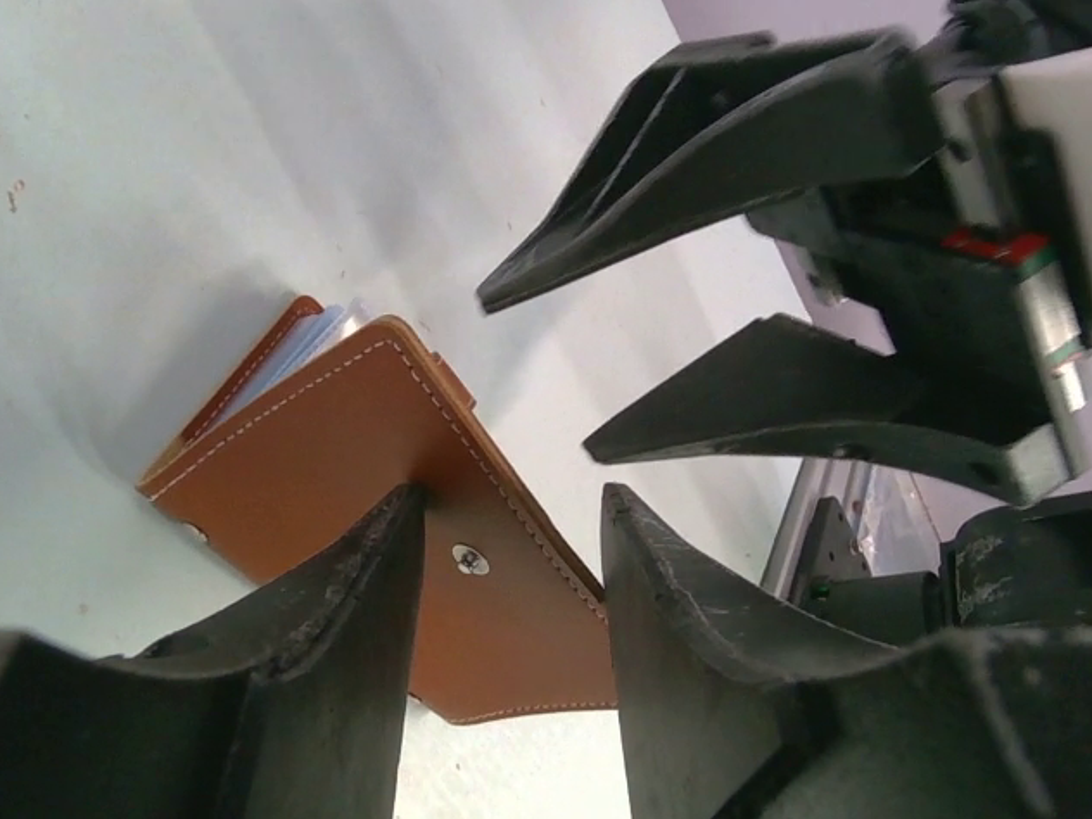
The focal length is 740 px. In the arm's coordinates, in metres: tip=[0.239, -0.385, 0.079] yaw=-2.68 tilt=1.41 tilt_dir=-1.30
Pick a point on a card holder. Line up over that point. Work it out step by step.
Card holder: pixel (268, 476)
Where the gripper would land: (510, 498)
Offset right in the picture ≈ -0.033 m
Offset up in the picture ≈ 0.005 m
Picture right, in the arm's axes = (cos(yaw), sin(yaw)) = (cos(-2.68), sin(-2.68)) = (-0.895, -0.445)
Picture up, in the arm's axes = (-sin(yaw), cos(yaw)) = (0.445, -0.895)
Move = offset right × picture right + offset up × picture up = -0.033 × (-0.895, -0.445) + 0.005 × (0.445, -0.895) = (0.032, 0.010) m
Target = tip + move = (0.239, -0.385) + (0.032, 0.010) = (0.271, -0.375) m
Length of the move = √(0.032² + 0.010²) = 0.034 m
Lined up before the move (within 0.02 m)? 0.034 ≥ 0.02, so no
